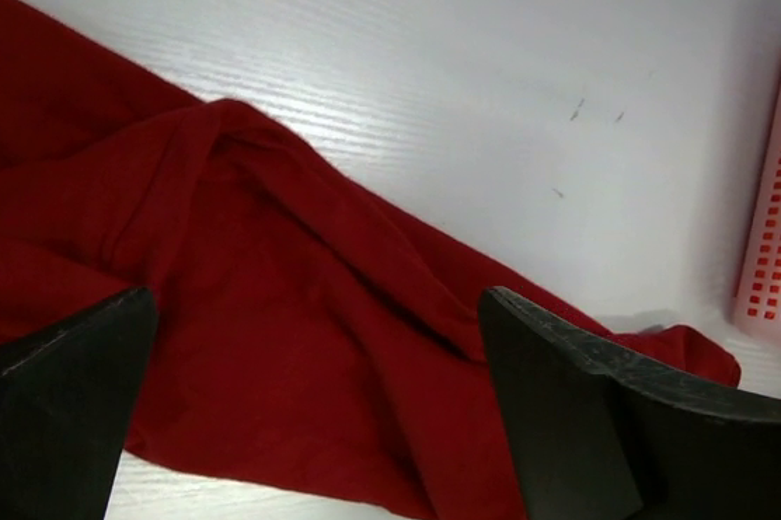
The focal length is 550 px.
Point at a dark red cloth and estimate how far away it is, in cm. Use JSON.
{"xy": [56, 177], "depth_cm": 19.4}
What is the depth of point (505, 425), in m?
0.131
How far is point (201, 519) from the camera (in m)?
0.253
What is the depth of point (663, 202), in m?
0.400
